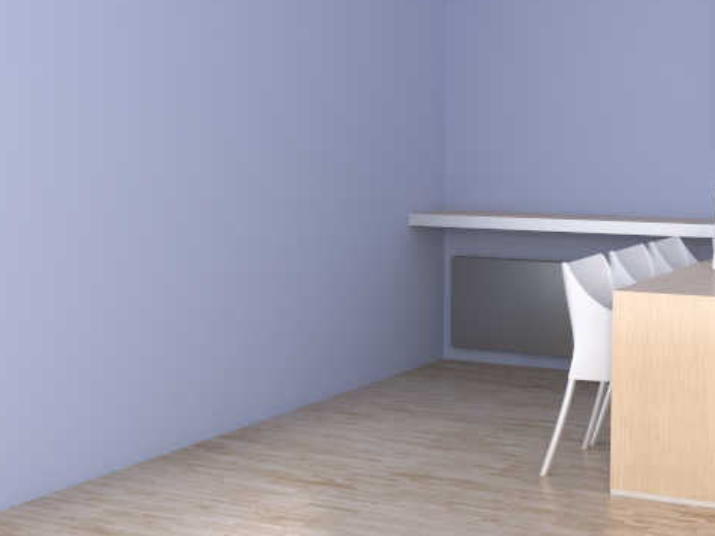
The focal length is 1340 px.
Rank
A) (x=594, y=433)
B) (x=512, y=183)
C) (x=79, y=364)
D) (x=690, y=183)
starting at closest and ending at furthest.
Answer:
1. (x=79, y=364)
2. (x=594, y=433)
3. (x=690, y=183)
4. (x=512, y=183)

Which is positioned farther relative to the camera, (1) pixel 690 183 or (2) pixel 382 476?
(1) pixel 690 183

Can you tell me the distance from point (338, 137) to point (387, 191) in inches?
23.2

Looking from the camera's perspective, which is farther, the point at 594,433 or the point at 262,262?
the point at 262,262

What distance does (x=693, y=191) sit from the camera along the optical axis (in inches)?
270

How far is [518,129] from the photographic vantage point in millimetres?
7283

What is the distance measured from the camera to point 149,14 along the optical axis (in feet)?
16.6

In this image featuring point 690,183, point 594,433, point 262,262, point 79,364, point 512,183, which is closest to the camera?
point 79,364

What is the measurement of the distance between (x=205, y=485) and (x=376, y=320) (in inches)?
85.5

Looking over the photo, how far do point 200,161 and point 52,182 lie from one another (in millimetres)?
894

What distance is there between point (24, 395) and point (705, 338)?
7.57 feet

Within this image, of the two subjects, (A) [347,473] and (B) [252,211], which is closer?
(A) [347,473]

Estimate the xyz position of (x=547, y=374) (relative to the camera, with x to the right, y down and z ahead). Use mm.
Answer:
(1002, 560, 7119)

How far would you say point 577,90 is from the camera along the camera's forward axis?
280 inches

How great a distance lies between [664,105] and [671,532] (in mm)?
3139

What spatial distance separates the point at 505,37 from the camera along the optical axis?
23.9 ft

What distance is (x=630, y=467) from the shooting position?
15.5ft

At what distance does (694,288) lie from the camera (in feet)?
15.7

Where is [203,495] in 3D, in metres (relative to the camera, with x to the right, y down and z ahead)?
(-0.53, 0.79, 4.71)

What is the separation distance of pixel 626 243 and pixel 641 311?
2463 mm

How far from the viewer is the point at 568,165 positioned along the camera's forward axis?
7168 millimetres

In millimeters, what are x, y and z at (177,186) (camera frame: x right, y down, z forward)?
(-707, -320, 5283)

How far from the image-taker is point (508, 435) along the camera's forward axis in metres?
5.68
